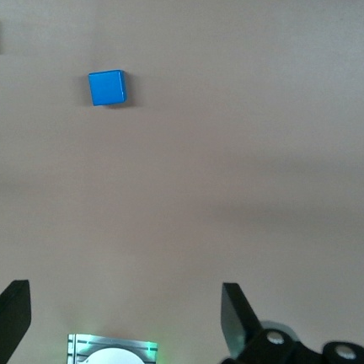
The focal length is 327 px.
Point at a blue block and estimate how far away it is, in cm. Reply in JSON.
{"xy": [107, 87], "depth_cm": 50.5}
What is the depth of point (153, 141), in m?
0.57
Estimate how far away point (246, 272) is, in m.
0.65
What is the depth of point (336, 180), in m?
0.59
